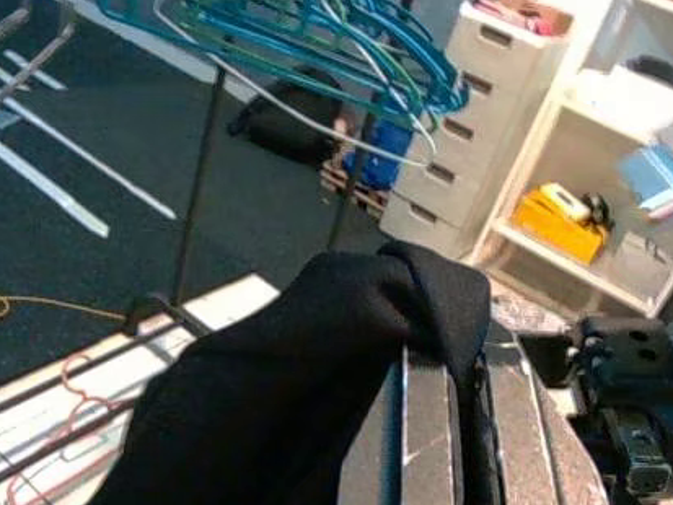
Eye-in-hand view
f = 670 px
Estimate the camera's range to the spot at (372,497).
A: 12.6 in
B: 6.0 in
C: 2.8 in
C
Give me the range from the camera to the spot at (460,476).
A: 2.8 in
B: 5.7 in
A
What's the spatial distance between the spot at (414,266) and the spot at (372,497)?
A: 2.3 in
B: 1.6 in
B
